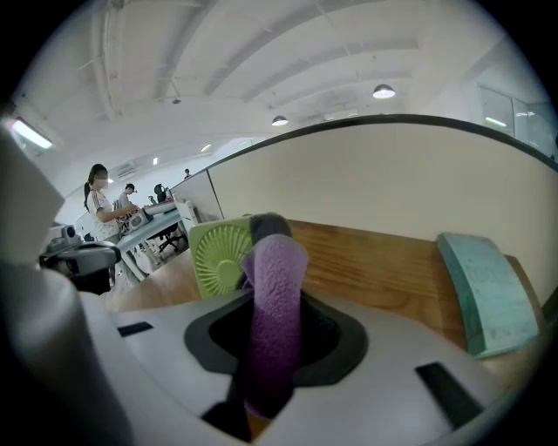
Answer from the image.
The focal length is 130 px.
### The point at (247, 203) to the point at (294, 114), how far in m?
About 6.00 metres.

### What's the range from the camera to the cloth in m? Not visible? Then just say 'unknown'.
About 0.08 metres.

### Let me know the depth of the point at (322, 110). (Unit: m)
About 4.15 metres.

